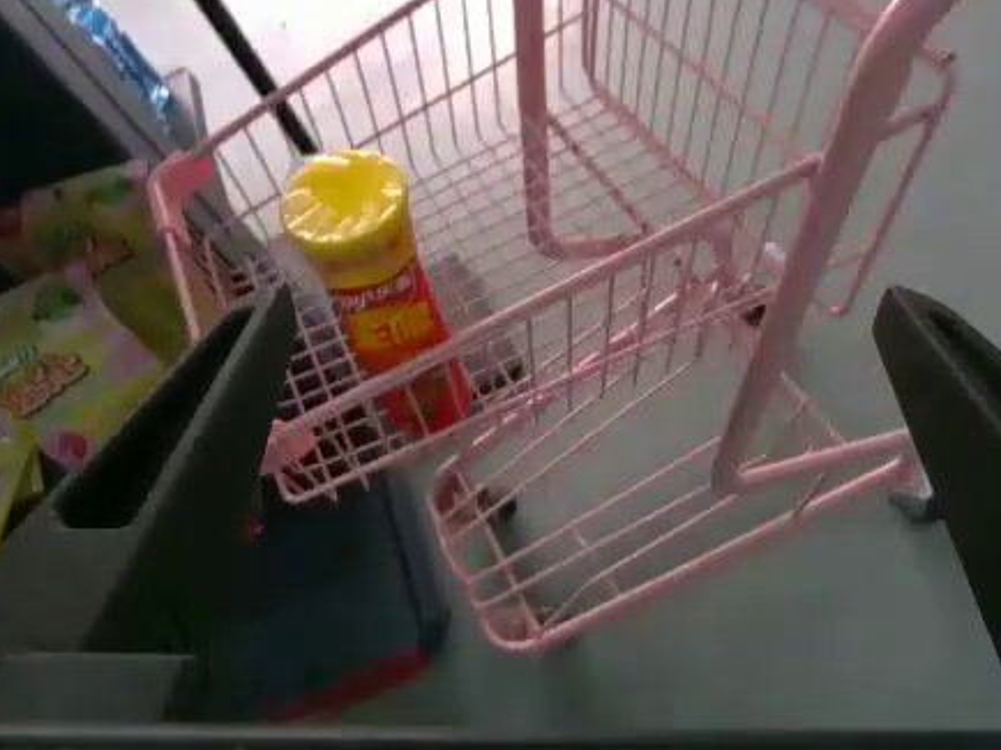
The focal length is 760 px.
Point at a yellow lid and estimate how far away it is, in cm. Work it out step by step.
Location: (344, 204)
Edges: (282, 205), (407, 205)
Span in the image = 407 - 282 = 125 px
Physical span ≈ 6.8 cm
Depth = focal length * physical span / span in the image = 760 * 6.8 / 125 = 41.3 cm
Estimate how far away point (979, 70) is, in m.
1.357
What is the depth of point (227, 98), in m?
1.783
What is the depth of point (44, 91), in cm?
64.4
